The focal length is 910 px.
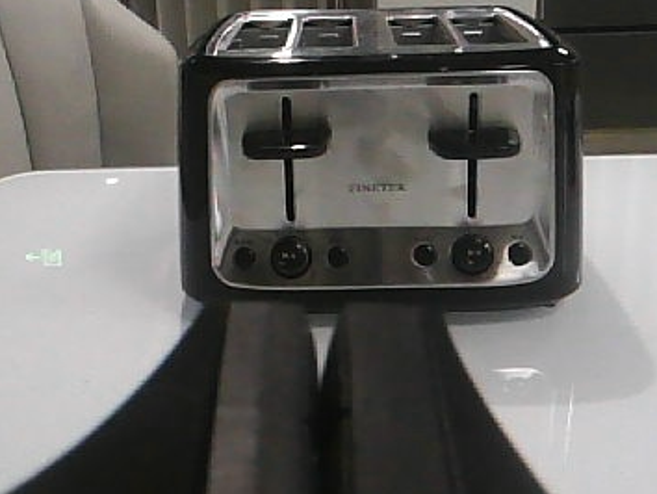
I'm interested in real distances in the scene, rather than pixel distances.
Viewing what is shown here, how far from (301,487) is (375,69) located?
1.599 ft

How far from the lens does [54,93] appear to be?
5.167 feet

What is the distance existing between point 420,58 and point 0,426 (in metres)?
0.319

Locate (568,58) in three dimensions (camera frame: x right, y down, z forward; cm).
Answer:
(14.9, -11.7, 55.7)

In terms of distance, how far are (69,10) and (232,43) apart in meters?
1.077

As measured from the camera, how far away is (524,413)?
0.499 m

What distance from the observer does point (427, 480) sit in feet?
0.268

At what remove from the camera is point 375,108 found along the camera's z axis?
1.826 feet

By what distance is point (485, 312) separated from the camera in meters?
0.611

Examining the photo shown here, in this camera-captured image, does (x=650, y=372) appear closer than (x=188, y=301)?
Yes

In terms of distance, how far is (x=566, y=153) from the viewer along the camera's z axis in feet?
1.857

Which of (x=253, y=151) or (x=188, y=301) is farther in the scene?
(x=188, y=301)

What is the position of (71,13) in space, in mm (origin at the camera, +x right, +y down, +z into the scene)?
(-455, -412, 1582)

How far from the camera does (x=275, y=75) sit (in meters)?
0.550

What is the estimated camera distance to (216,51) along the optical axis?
1.928ft

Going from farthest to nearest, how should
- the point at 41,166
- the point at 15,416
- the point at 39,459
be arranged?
1. the point at 41,166
2. the point at 15,416
3. the point at 39,459

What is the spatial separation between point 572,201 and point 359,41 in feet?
0.576

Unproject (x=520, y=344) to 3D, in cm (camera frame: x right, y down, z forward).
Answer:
(11.8, 5.9, 56.9)

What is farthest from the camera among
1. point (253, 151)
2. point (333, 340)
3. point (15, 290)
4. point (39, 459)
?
point (15, 290)

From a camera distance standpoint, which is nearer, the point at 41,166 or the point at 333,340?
the point at 333,340

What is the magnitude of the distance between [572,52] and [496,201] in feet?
0.349

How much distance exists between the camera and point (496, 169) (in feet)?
1.864

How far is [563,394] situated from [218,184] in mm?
239
